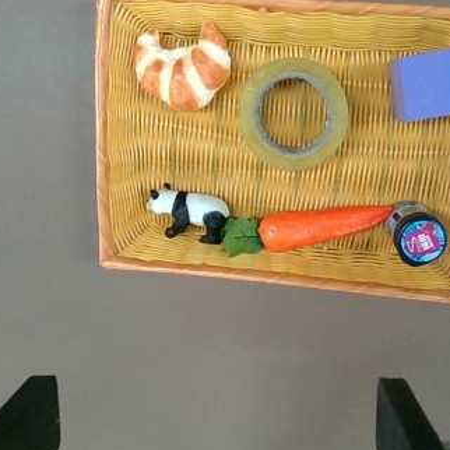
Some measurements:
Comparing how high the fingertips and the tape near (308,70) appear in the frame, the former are lower.
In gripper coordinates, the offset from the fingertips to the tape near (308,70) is 6 cm right, 16 cm up and 38 cm forward.
